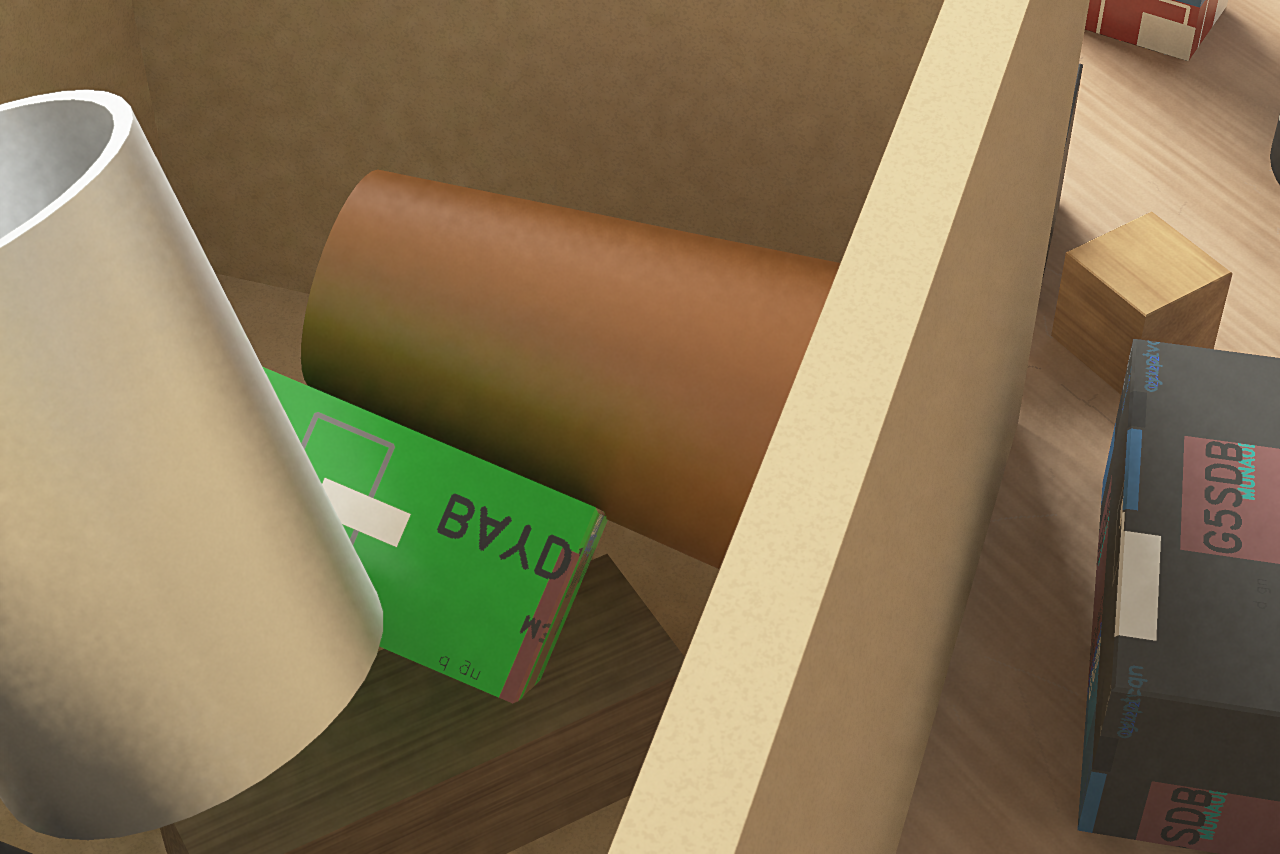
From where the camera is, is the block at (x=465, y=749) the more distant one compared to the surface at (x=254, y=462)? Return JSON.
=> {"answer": true}
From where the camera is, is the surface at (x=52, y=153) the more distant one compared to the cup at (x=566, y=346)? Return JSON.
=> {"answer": false}
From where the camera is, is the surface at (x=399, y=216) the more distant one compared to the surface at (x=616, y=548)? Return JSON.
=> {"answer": false}
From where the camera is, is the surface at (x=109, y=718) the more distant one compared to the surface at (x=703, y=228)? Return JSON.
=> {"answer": false}
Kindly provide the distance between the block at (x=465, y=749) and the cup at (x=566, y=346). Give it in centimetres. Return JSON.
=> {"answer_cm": 9.3}
